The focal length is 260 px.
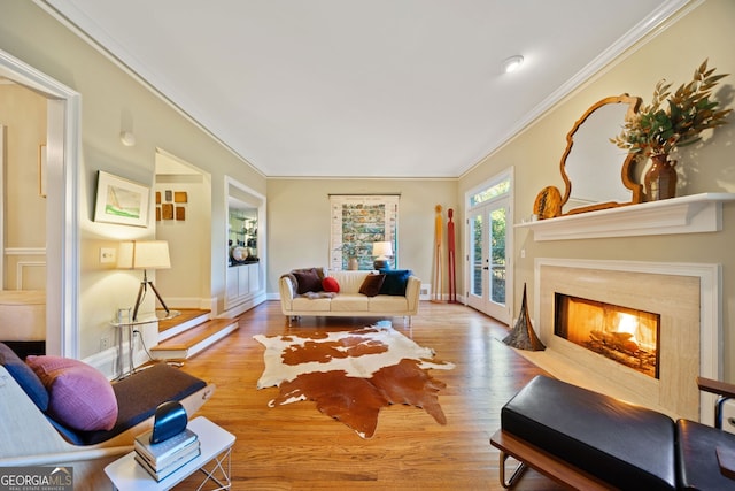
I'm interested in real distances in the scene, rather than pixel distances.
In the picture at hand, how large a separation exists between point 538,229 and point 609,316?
1.11 m

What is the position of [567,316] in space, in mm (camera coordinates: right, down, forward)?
(2123, 754, 2766)

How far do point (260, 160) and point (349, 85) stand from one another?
9.55 ft

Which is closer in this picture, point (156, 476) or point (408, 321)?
point (156, 476)

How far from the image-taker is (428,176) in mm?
5766

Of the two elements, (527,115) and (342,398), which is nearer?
(342,398)

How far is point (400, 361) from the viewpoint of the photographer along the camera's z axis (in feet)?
8.79

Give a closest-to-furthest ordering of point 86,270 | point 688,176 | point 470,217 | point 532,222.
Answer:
point 688,176, point 86,270, point 532,222, point 470,217

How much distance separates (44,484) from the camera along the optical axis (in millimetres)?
965

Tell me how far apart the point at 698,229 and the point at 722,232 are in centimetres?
9

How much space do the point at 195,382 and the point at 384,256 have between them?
4.11 meters

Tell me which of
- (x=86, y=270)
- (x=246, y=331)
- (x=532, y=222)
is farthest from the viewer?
(x=246, y=331)

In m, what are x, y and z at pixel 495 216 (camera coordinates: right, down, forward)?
(2.14, -0.48, 4.36)

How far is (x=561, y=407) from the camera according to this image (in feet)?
4.23

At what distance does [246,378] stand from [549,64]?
394 cm

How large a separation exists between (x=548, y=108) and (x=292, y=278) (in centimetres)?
398

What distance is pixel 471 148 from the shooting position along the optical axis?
434 cm

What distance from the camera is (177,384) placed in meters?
1.47

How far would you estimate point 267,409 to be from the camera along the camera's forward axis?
1897 mm

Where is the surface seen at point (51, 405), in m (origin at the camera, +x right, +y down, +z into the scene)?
(-1.23, 0.62, 1.01)

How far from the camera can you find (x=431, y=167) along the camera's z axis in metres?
5.24

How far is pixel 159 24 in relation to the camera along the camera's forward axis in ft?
6.50

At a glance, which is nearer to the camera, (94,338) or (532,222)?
(94,338)
